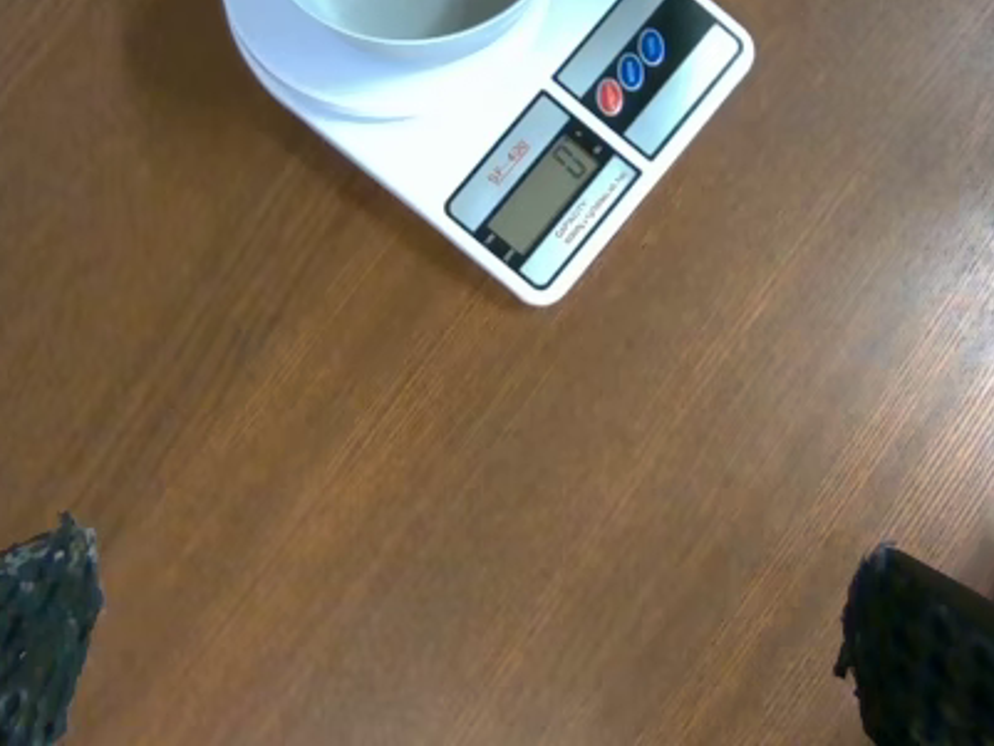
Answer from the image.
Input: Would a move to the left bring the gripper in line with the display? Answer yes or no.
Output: no
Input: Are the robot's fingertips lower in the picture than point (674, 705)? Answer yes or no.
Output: no
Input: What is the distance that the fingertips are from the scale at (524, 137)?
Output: approximately 27 centimetres
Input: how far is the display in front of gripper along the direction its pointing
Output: approximately 25 centimetres
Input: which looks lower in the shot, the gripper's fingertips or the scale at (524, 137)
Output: the gripper's fingertips
